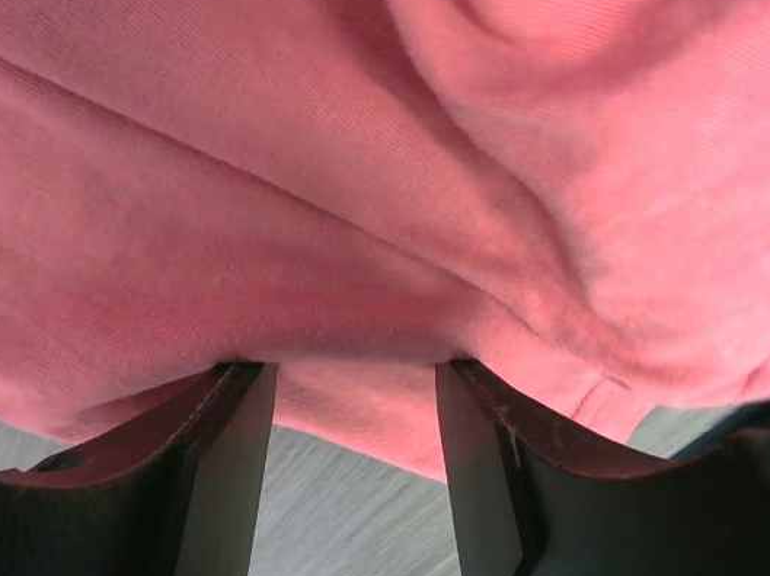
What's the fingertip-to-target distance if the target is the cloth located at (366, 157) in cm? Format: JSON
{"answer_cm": 6.2}
